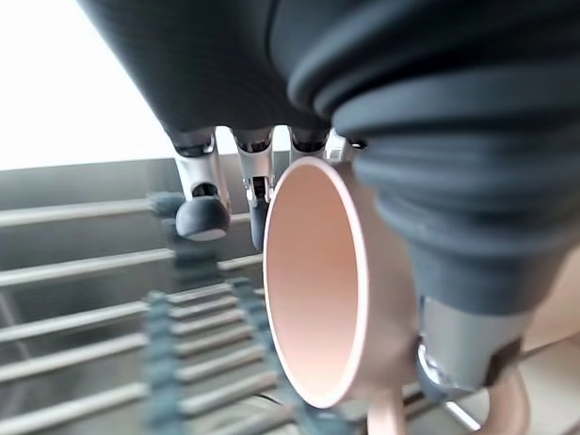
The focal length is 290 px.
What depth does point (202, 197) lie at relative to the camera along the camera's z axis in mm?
146

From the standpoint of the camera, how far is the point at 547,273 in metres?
0.06

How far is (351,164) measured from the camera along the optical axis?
84 millimetres

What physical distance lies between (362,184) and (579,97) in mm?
41

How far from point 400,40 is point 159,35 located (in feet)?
0.17

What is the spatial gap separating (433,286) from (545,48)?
45mm

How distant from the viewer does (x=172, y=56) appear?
7.4cm

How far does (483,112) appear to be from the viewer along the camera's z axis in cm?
4.6

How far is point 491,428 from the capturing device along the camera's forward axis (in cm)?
8.3

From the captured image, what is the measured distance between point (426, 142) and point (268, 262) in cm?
10.2

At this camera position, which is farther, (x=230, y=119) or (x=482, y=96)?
(x=230, y=119)

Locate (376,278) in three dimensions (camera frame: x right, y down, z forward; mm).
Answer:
(23, 16, 76)

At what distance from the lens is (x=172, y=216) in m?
0.18

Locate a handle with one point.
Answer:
(386,422)

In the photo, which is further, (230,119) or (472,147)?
(230,119)

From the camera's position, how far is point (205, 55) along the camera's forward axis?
0.241ft

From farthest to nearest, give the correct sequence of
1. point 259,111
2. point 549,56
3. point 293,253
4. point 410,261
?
point 293,253
point 259,111
point 410,261
point 549,56

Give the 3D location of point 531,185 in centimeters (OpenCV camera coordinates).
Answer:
(3.9, -0.5, 4.7)
